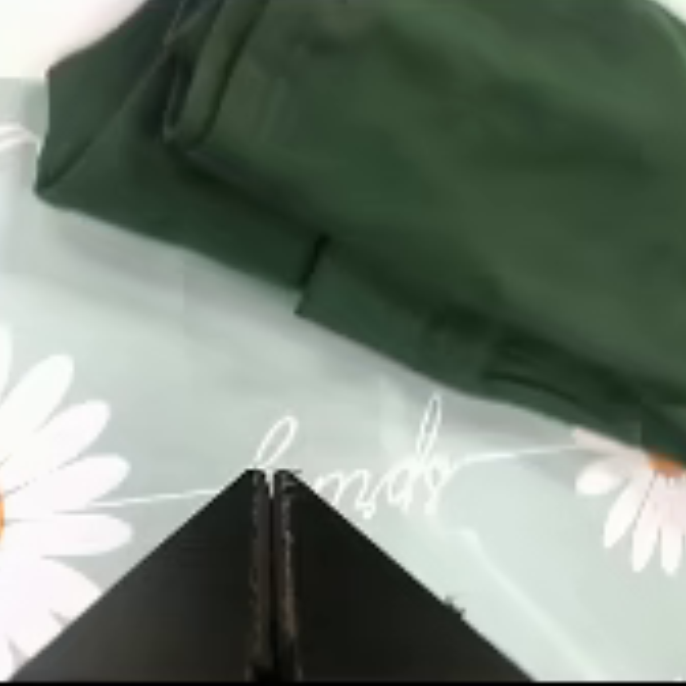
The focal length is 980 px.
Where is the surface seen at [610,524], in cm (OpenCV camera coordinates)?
(11.3, 7.7, 42.2)

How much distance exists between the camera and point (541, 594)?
1.319 ft

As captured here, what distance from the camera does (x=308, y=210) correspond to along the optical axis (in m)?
0.326

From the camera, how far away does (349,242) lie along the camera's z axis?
33.8cm

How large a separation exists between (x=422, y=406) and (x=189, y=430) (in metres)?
0.095

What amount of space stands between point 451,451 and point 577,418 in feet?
0.194

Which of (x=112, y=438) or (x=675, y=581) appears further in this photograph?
(x=675, y=581)

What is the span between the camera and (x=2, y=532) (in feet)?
0.946

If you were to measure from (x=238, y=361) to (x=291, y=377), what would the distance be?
0.070 feet

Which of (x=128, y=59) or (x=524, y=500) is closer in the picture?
(x=128, y=59)

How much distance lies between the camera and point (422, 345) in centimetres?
36.7

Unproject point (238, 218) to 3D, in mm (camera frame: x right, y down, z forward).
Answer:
(-35, -42, 327)

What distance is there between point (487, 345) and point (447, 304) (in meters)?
0.026

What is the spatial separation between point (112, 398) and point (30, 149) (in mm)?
81

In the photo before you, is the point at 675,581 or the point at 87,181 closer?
the point at 87,181

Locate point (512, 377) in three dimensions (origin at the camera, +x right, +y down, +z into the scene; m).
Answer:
(0.065, 0.013, 0.384)

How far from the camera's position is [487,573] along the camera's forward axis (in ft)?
1.270

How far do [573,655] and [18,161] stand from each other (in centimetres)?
29.3

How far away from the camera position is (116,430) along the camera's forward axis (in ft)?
1.011

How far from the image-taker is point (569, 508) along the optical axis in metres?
0.410

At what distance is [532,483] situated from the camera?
0.399 metres
